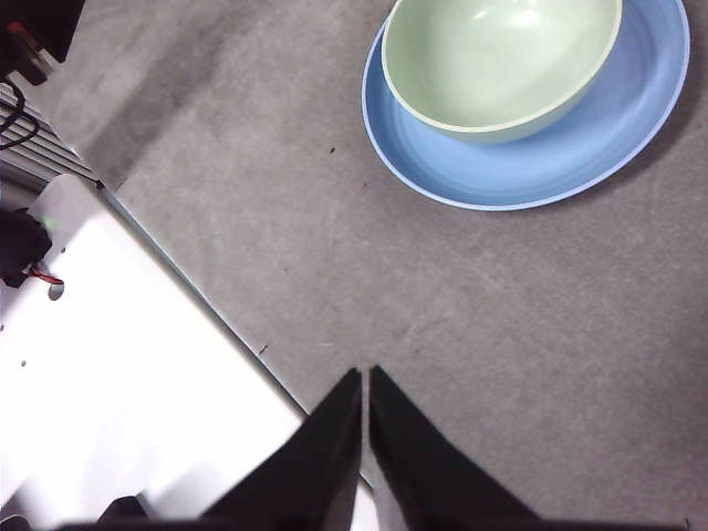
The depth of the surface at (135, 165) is 46 cm.
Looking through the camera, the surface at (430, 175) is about 34 cm away.
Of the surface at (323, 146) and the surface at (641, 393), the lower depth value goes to the surface at (641, 393).
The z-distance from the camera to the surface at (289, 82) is 42 cm.
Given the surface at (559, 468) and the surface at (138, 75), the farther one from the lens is the surface at (138, 75).
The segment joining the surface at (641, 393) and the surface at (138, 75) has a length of 50 cm.
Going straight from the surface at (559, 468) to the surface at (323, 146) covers 27 cm.
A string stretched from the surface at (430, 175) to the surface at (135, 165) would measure 28 cm.
